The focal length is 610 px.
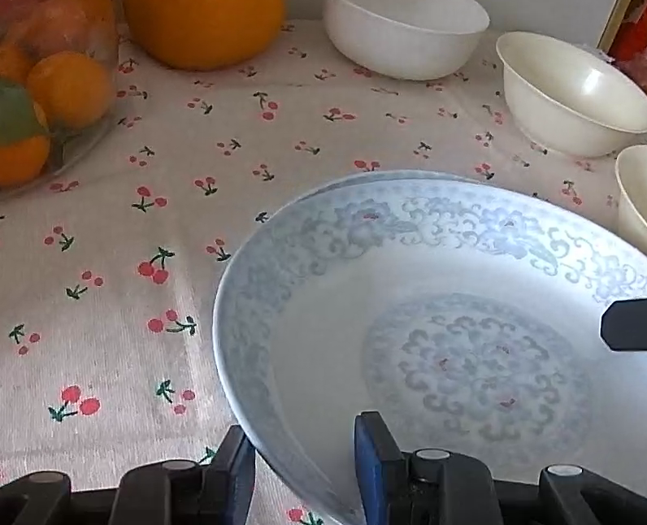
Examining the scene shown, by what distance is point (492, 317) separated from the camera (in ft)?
0.722

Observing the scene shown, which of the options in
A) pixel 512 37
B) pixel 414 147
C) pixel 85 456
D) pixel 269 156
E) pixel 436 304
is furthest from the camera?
pixel 512 37

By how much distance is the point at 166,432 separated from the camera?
0.185 meters

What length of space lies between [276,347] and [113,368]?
0.060 metres

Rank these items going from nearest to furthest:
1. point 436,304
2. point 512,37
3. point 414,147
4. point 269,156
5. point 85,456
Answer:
point 85,456 → point 436,304 → point 269,156 → point 414,147 → point 512,37

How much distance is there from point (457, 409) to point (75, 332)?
13.6 cm

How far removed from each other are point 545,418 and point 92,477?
151 millimetres

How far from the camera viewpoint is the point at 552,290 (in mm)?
228

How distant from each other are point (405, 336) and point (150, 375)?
8.9cm

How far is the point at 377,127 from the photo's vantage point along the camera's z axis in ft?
1.093

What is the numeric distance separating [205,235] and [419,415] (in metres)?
0.118

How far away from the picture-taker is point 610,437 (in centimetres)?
18.4

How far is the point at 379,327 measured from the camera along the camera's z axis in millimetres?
209

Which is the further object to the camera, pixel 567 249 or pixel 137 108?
pixel 137 108

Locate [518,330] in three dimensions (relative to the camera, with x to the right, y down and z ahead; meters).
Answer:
(0.073, 0.025, 0.217)

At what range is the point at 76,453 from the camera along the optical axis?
173 millimetres

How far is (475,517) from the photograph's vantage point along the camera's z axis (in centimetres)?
8.1

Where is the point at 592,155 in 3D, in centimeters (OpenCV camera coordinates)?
(16.6, -6.7, 34.3)

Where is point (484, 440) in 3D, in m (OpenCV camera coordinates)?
(0.053, 0.058, 0.186)

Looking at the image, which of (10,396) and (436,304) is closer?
(10,396)

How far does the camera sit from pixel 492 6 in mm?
480

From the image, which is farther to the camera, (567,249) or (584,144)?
(584,144)

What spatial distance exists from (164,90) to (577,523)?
0.301m
